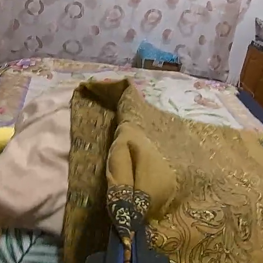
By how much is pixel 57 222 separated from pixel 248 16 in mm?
2541

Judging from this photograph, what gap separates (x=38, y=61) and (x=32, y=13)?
2.692ft

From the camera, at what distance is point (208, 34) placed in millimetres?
2155

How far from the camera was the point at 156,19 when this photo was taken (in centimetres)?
205.9

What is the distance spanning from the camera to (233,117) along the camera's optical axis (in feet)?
3.997

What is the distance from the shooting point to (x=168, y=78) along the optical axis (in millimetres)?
1524

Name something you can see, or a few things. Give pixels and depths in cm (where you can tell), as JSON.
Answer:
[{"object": "beige pillow", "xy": [33, 163], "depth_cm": 23.9}, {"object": "mustard-gold patterned garment", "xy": [239, 206]}]

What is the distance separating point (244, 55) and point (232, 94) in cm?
107.8

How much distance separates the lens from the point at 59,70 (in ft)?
4.387

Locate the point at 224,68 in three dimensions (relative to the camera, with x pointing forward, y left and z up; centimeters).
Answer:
(231.6, -87.9, 62.2)

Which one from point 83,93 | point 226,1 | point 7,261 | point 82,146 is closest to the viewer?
point 7,261

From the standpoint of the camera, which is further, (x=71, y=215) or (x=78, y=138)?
(x=78, y=138)

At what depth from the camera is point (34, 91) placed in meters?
1.071

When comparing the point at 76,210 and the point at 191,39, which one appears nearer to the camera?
the point at 76,210

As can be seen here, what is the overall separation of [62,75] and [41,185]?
1.171m

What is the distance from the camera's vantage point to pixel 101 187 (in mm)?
223

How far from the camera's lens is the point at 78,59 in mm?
2124

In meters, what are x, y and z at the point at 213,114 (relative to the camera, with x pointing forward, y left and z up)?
(1.209, -0.391, 0.090)
